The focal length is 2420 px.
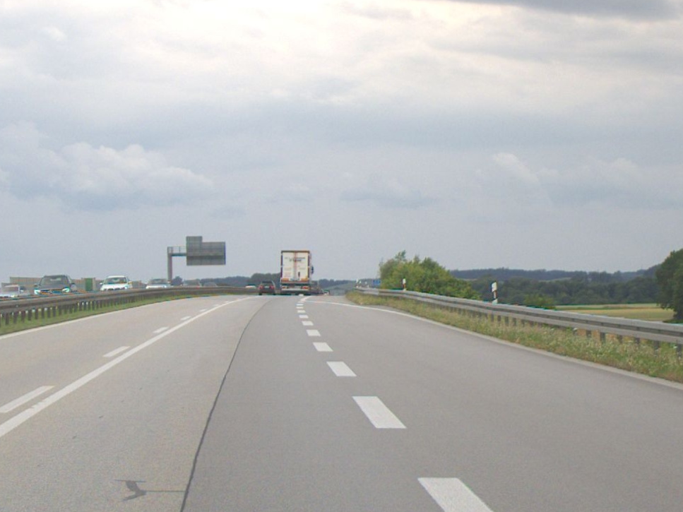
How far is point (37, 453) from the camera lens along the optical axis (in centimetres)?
1894

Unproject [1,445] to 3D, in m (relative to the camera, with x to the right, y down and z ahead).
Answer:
(-2.80, 1.55, 19.83)

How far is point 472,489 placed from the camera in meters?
16.5

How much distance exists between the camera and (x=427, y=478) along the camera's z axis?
17560mm

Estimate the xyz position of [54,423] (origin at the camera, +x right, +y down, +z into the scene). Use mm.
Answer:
(-2763, 1597, 23153)

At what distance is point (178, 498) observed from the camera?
1563cm

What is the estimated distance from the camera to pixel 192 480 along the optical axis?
1699 centimetres

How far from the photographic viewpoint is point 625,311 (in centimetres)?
4439

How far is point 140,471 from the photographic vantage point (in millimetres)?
17581

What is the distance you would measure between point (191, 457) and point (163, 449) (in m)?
0.74

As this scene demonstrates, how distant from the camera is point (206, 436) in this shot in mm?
21228

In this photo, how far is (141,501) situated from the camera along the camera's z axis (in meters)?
15.6

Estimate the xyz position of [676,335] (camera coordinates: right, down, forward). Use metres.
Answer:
(5.63, 1.34, 40.95)
